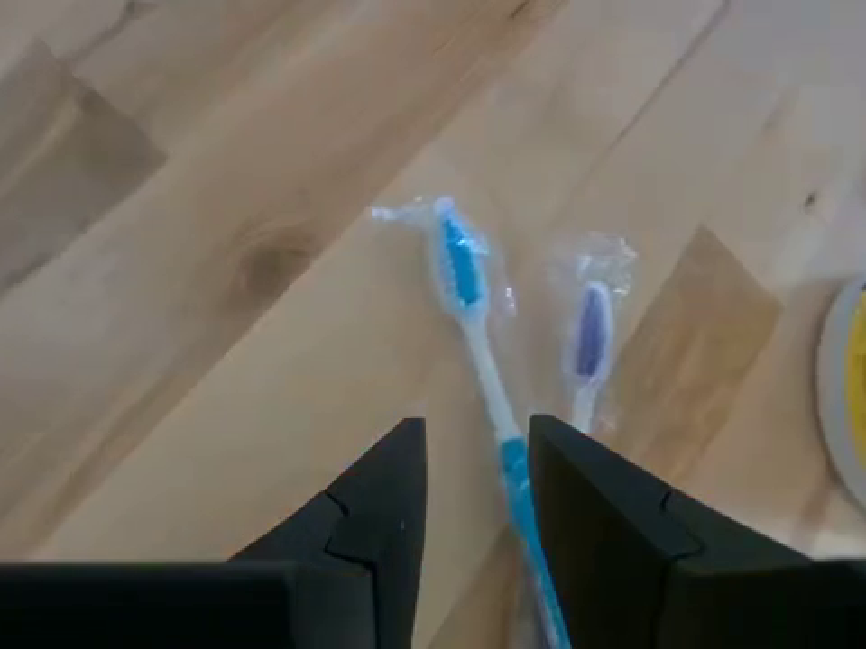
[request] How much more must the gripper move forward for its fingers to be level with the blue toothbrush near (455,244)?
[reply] 66 millimetres
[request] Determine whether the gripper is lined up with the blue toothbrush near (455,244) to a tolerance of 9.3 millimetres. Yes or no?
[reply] No
